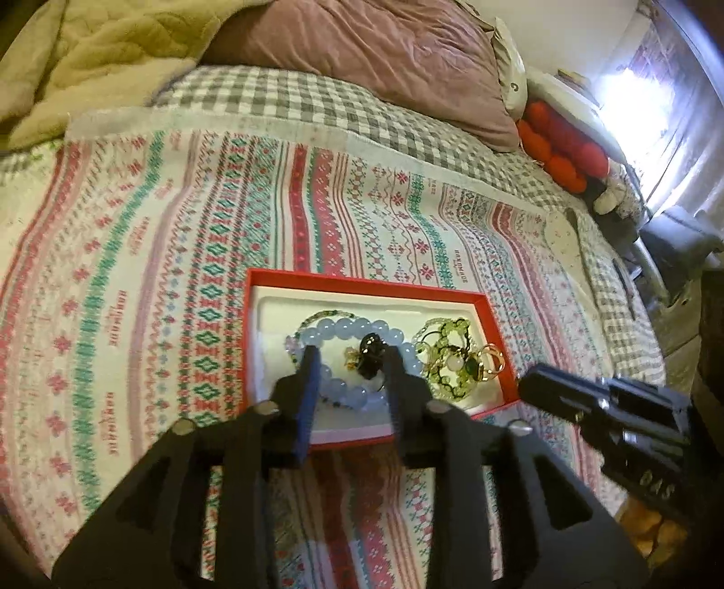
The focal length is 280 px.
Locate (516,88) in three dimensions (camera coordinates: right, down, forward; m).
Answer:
(0.491, -0.585, 0.559)

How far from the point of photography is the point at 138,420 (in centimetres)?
11.3

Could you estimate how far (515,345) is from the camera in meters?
0.259

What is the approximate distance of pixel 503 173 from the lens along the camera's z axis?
18.33 inches

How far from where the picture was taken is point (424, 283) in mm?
262

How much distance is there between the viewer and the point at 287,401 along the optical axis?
0.268 ft

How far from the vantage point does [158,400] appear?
12.4cm

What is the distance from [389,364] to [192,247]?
6.58 inches

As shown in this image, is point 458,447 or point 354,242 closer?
point 458,447

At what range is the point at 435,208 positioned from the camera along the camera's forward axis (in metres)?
0.349

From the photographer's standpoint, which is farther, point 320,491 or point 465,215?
point 465,215

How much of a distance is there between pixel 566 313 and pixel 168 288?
1.633 ft

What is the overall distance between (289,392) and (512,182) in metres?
0.569

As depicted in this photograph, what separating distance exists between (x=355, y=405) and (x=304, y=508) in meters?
0.076

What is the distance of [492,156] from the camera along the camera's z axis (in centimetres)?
50.2

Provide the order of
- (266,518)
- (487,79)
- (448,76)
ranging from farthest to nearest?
(487,79) > (448,76) > (266,518)

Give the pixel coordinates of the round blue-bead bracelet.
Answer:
(335, 329)

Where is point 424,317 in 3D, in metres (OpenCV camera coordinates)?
(0.052, 0.022, 0.191)

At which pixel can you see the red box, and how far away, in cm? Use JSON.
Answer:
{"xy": [362, 283], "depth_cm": 16.8}
